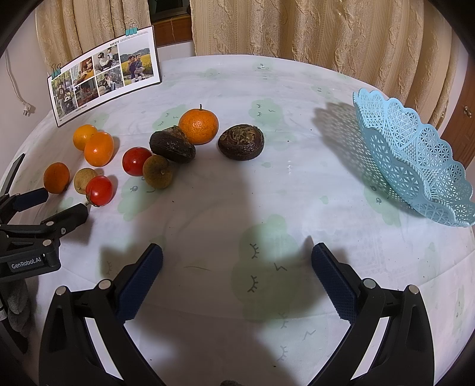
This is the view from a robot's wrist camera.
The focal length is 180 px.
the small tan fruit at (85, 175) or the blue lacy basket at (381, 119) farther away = The blue lacy basket
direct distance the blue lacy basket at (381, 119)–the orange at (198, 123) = 24.8 cm
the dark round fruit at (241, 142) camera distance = 14.9 cm
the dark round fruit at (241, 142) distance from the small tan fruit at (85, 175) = 15.2 cm
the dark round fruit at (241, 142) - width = 4.1 cm
